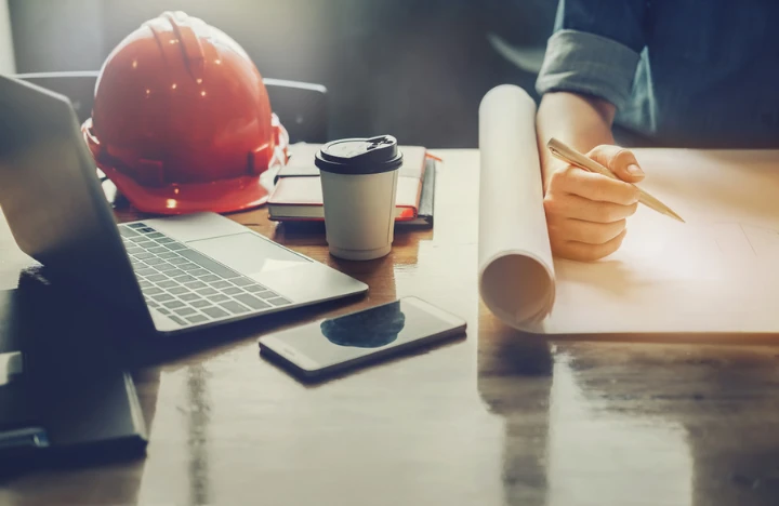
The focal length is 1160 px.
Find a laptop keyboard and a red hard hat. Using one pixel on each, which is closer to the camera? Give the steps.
Laptop keyboard: at (190, 279), depth ≈ 101.2 cm
Red hard hat: at (183, 120), depth ≈ 122.4 cm
Compare the depths: 101.2 < 122.4
Answer: laptop keyboard
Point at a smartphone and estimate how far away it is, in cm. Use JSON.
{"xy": [361, 336], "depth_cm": 90.9}
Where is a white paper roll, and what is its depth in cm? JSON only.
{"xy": [513, 212], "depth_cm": 96.5}
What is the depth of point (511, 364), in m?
0.88
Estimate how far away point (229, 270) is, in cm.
103.0
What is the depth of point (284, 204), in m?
1.16
